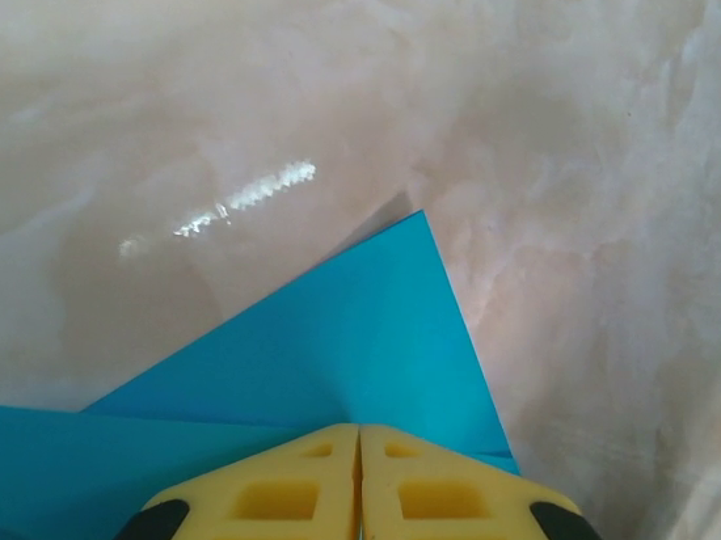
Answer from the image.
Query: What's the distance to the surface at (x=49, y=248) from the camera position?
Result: 68 mm
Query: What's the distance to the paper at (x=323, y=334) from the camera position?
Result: 92 mm
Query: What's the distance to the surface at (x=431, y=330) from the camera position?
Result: 105 mm
